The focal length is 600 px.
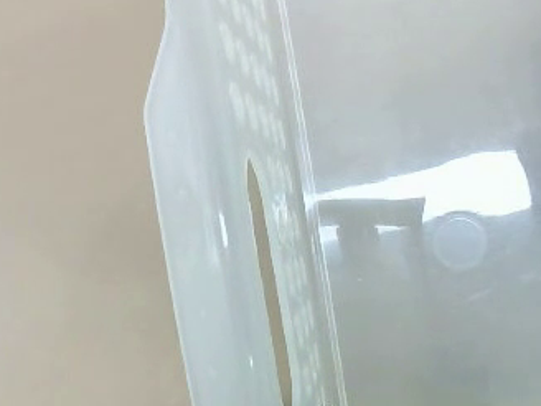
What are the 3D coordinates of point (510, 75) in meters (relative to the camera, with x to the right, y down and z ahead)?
(0.077, -0.043, 0.180)

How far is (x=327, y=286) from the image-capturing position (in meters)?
0.196

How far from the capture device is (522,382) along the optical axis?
0.589 ft

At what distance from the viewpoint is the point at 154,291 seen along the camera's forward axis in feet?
0.727

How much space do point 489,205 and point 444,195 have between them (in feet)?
0.048

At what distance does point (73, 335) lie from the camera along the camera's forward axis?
0.231 meters

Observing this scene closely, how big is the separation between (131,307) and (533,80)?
167mm

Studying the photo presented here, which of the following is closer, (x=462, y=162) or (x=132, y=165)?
(x=462, y=162)

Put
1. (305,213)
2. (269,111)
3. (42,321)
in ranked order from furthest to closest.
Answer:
(42,321)
(305,213)
(269,111)

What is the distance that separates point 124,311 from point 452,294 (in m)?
0.123

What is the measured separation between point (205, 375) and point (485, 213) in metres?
0.123

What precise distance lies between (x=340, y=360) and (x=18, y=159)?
6.10 inches

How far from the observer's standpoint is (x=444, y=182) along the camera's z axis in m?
0.185

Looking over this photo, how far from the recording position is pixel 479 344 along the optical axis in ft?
0.599

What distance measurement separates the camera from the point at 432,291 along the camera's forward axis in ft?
0.614

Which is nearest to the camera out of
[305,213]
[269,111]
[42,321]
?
[269,111]

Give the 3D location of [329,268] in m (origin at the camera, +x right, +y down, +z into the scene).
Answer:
(0.019, 0.021, 0.197)

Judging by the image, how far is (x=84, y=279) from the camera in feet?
0.754

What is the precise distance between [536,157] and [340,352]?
0.091m

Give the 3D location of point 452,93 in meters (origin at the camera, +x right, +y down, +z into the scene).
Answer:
(0.058, -0.036, 0.184)

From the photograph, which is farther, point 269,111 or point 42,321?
point 42,321

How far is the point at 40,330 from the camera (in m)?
0.235
